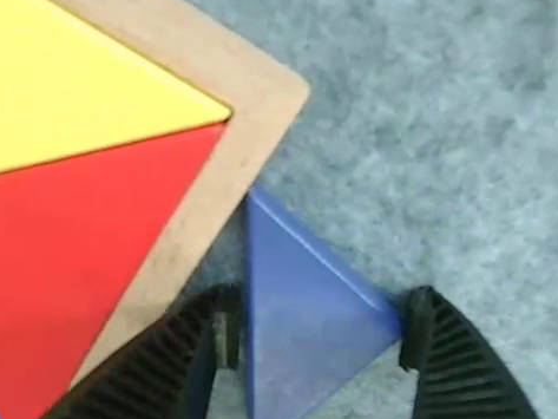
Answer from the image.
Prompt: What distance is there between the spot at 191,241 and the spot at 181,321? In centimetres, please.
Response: 1.7 centimeters

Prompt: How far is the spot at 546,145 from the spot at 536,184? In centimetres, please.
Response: 0.8 centimeters

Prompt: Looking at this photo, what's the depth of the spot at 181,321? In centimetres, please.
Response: 10.1 centimeters

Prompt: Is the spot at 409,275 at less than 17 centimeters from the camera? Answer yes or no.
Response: yes

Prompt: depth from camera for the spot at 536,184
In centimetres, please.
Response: 9.8 centimeters

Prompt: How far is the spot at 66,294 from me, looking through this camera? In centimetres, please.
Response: 10.1 centimeters

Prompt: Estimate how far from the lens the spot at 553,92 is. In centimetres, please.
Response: 9.0 centimeters

